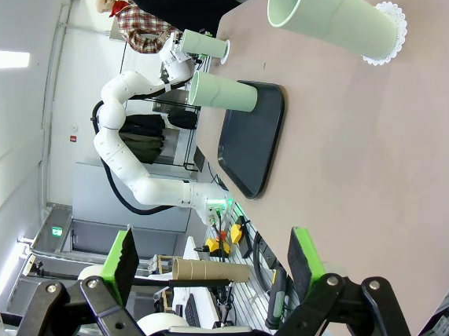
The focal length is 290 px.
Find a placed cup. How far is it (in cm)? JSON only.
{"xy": [211, 90], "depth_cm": 65.0}
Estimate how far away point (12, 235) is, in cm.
309.9
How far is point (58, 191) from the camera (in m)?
4.61
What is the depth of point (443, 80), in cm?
22.1
